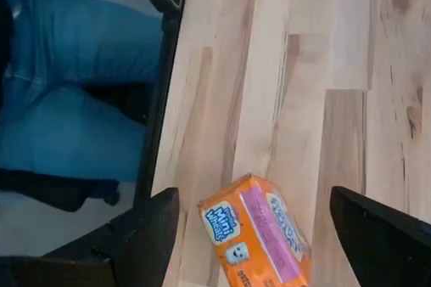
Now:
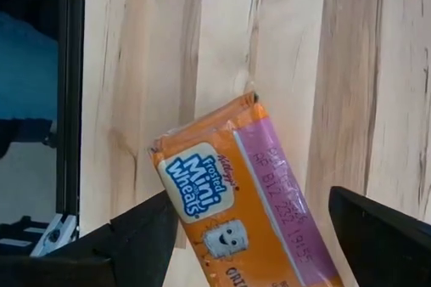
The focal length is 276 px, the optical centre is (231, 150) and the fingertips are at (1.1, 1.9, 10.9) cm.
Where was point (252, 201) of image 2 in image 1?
[250, 231]
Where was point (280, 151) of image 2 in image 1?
[266, 204]
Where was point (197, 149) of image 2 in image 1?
[221, 204]
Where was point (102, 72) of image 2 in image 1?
[171, 150]
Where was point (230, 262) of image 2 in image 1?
[239, 267]
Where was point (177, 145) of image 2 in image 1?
[211, 202]
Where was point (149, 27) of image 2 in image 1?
[205, 123]
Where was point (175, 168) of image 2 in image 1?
[210, 214]
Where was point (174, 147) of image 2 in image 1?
[210, 203]
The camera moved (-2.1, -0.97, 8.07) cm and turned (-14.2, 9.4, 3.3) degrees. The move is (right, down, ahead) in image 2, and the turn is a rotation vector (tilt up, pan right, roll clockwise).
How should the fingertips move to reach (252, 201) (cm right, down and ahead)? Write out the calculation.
In image 1: (250, 231)
Lens distortion: small
Without the rotation = (250, 231) rotated by (14.2, -9.4, -3.3) degrees = (207, 160)
Parallax in x = 207 - 252 = -45 px
Pixels from centre = 207 - 231 = -24 px
Depth = (focal length × move right - pixels from centre × move ahead) / parallax = (276 × (-2.1) - (-24) × 8.07) / (-45) = (-579.6 - (-193.68)) / (-45) = -385.92 / (-45) = 8.6 cm
Right of the camera = (x - centre x) × depth / focal length = (252 - 231) × 8.6 / 276 = 0.7 cm
Down from the camera = (y - centre y) × depth / focal length = (201 - 150) × 8.6 / 276 = 1.6 cm
Offset = (right, down, depth) - fingertips = (0.7, 1.6, 8.6) - (1.1, 1.9, 10.9) = (-0.4, -0.3, -2.3) cm
Would the fingertips close on that exact spot? maybe
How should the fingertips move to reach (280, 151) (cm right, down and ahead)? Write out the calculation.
In image 1: (266, 204)
Lens distortion: small
Without the rotation = (266, 204) rotated by (14.2, -9.4, -3.3) degrees = (221, 134)
Parallax in x = 221 - 280 = -59 px
Pixels from centre = 221 - 231 = -10 px
Depth = (focal length × move right - pixels from centre × move ahead) / parallax = (276 × (-2.1) - (-10) × 8.07) / (-59) = (-579.6 - (-80.7)) / (-59) = -498.9 / (-59) = 8.5 cm
Right of the camera = (x - centre x) × depth / focal length = (280 - 231) × 8.5 / 276 = 1.5 cm
Down from the camera = (y - centre y) × depth / focal length = (151 - 150) × 8.5 / 276 = 0.0 cm
Offset = (right, down, depth) - fingertips = (1.5, 0.0, 8.5) - (1.1, 1.9, 10.9) = (0.4, -1.9, -2.4) cm
Would the fingertips close on that exact spot? no
